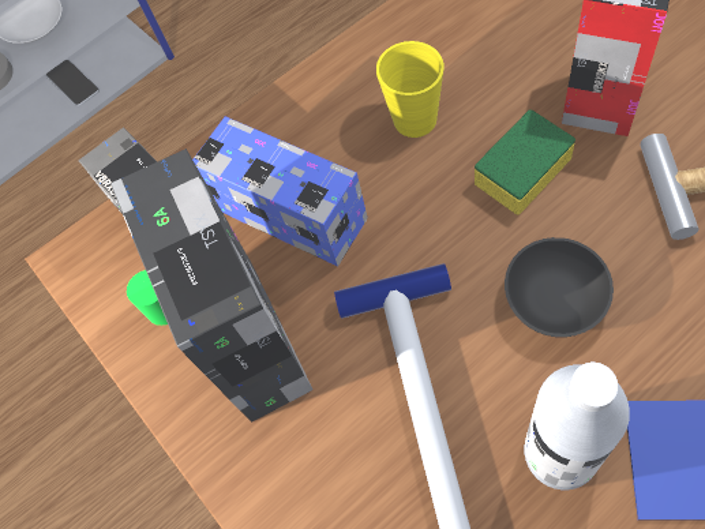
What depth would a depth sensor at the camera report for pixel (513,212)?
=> 80.8 cm
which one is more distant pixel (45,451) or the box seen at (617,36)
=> pixel (45,451)
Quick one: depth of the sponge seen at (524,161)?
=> 79.1 cm
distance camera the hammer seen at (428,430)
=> 70.5 cm
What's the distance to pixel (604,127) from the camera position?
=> 82.9 cm
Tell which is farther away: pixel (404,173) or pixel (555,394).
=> pixel (404,173)
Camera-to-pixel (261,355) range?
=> 64.0 cm
